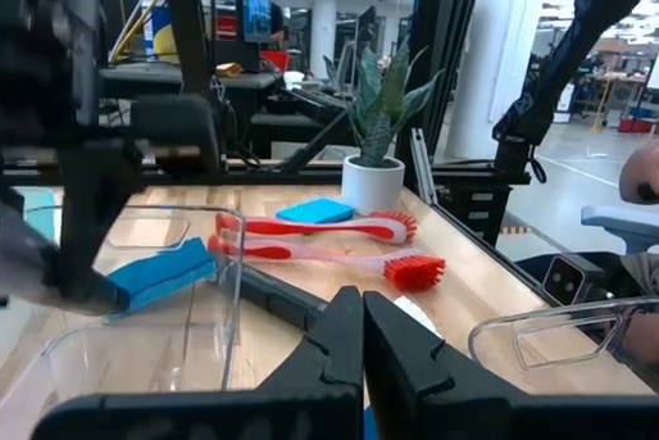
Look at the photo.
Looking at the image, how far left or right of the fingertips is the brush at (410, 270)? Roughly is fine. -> Right 8cm
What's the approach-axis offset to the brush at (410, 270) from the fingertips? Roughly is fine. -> 31cm
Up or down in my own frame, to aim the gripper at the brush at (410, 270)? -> Down
